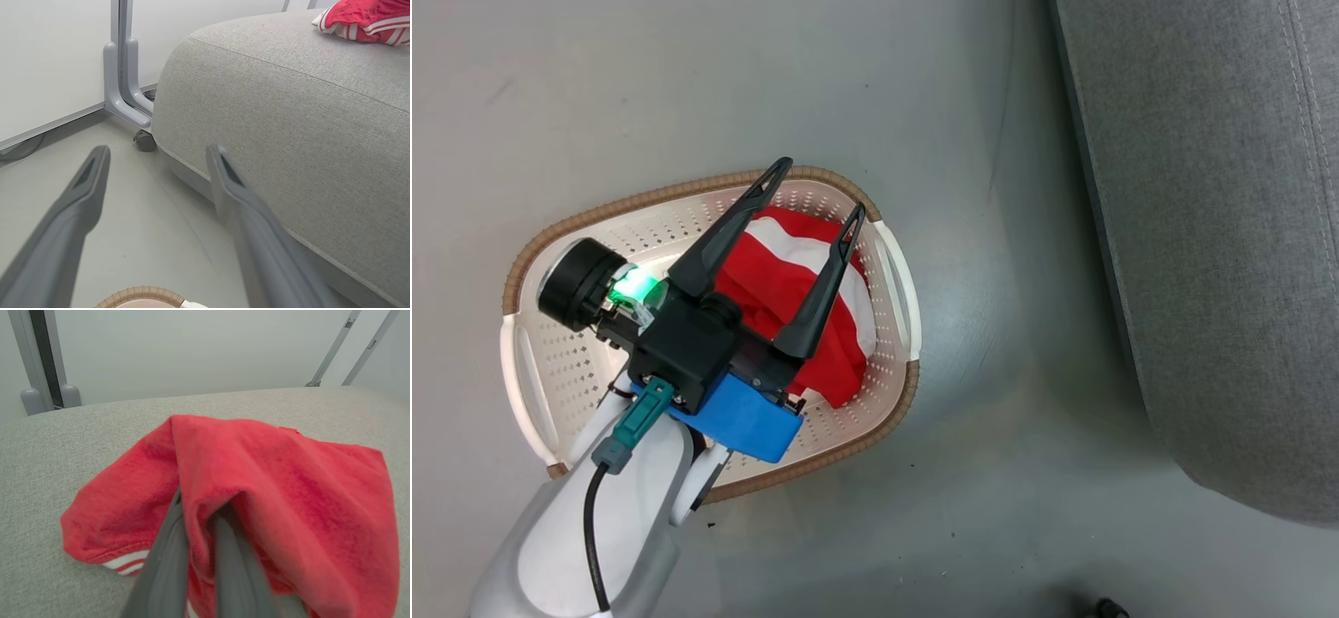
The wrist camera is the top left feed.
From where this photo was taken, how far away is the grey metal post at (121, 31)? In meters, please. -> 0.626 meters
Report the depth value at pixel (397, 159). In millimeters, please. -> 299 millimeters
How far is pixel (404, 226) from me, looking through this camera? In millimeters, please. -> 315 millimeters
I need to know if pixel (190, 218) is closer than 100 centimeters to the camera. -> yes
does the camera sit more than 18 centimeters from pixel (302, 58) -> yes
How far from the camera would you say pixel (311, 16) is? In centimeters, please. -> 50.9 centimeters
